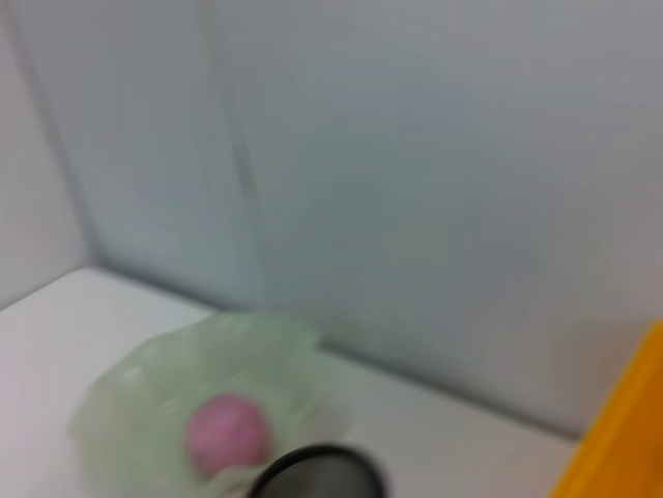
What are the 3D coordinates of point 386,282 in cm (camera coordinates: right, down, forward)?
(4.2, 2.8, 54.8)

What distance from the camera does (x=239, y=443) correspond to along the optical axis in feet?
1.57

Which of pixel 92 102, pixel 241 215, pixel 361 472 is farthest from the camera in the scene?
pixel 92 102

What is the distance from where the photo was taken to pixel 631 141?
36.6 cm

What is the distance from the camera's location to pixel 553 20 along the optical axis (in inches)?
14.28

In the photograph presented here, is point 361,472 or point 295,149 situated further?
point 295,149

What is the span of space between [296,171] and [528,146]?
0.22 metres

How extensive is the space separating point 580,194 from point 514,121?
6.2cm

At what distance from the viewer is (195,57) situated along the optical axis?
58.0 centimetres

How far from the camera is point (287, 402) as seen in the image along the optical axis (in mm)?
572

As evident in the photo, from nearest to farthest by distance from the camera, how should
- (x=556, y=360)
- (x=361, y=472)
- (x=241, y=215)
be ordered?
(x=361, y=472)
(x=556, y=360)
(x=241, y=215)

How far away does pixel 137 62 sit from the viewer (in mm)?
643

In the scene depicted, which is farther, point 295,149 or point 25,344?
point 25,344

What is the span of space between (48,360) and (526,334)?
0.53m

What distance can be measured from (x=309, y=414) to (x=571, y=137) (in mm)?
322

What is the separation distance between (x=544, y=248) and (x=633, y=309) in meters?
0.07

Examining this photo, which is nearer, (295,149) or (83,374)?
(295,149)

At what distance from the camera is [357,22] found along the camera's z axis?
1.463 feet

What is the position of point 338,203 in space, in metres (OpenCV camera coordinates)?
(0.000, -0.041, 0.544)

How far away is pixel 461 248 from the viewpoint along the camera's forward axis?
0.48m

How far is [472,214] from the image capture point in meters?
0.46

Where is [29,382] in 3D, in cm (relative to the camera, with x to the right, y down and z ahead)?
(-33.3, 14.2, 68.4)

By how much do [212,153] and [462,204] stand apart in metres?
0.28
